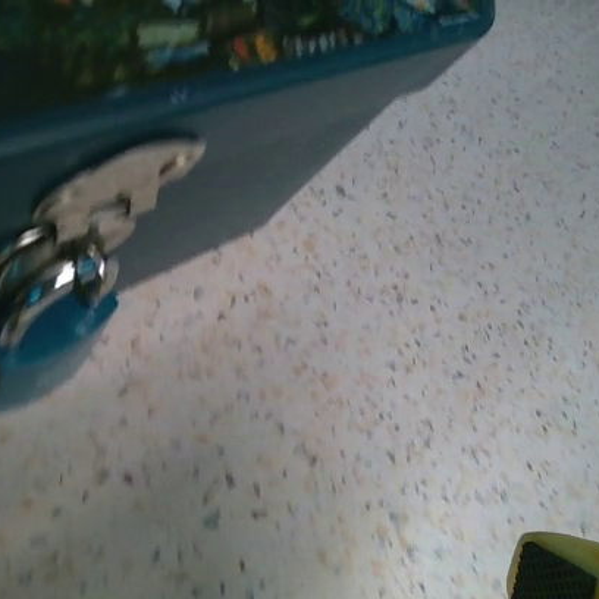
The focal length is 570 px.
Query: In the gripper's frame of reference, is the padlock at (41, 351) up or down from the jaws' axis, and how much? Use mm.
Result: Up by 30 millimeters
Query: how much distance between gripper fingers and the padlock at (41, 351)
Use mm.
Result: About 46 millimeters
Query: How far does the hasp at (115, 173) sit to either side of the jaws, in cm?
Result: Left by 1.3 centimeters
